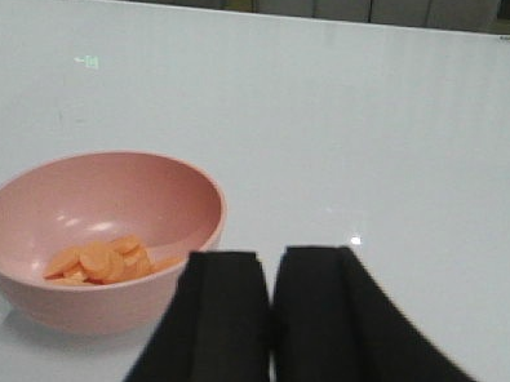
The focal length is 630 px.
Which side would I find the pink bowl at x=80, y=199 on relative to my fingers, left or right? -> Left, I think.
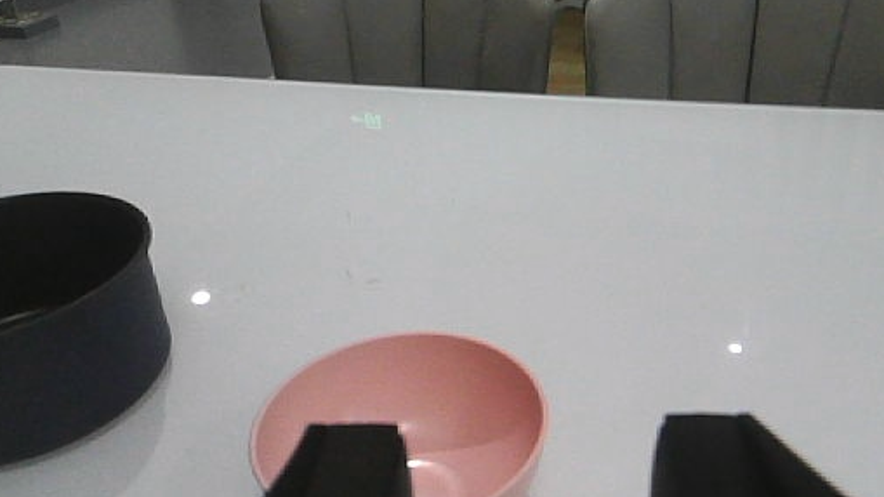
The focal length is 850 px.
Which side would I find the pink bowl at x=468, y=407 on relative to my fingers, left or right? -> Left, I think.
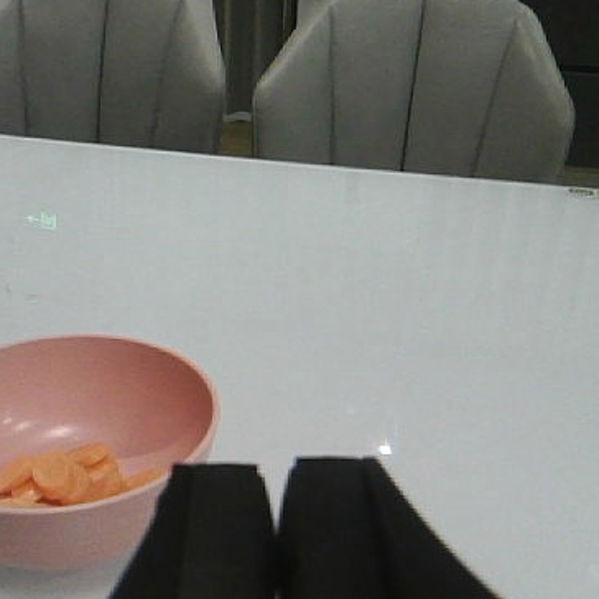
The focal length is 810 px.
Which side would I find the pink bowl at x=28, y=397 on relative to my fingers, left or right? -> Left, I think.
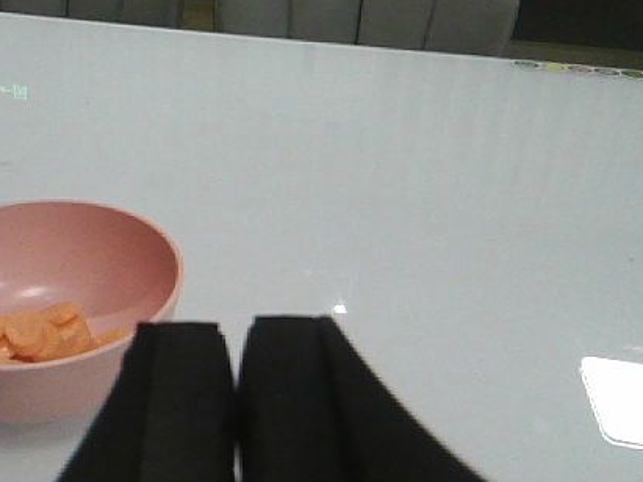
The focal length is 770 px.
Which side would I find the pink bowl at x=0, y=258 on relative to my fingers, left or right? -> Left, I think.
